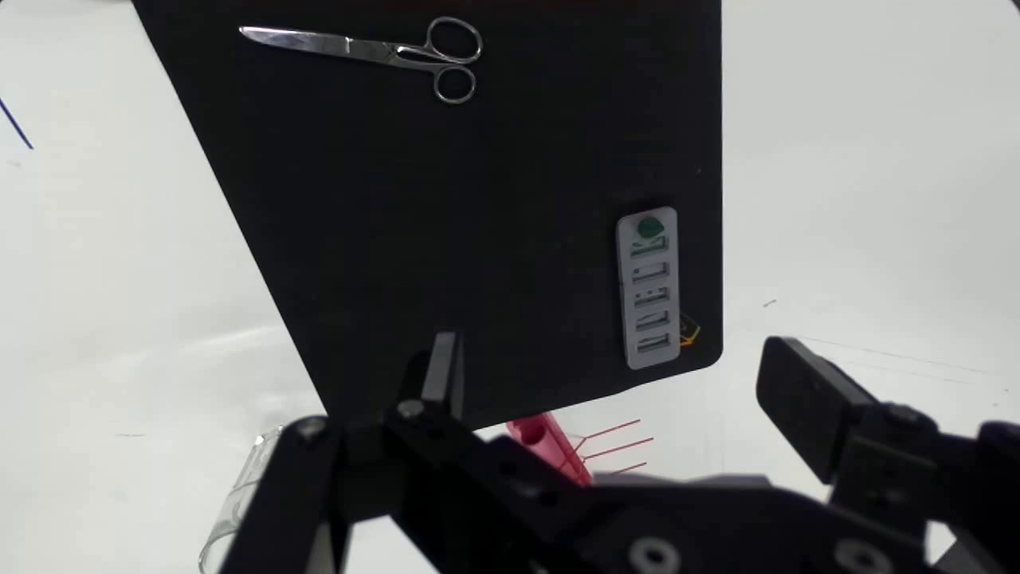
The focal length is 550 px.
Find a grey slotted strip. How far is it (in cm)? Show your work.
Pixel: (649, 287)
Edges: (619, 290), (679, 286)
Size in pixels = sqrt((679 - 619)^2 + (290 - 286)^2) = 60 px
Actual size: about 5.3 cm
Depth = focal length * actual size / size in pixels = 550 * 5.3 / 60 = 48.6 cm
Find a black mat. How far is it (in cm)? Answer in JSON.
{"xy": [479, 199], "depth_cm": 41.9}
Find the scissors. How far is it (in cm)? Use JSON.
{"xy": [366, 50], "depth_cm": 36.2}
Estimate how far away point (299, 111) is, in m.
0.37
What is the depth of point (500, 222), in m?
0.43
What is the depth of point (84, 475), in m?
0.48
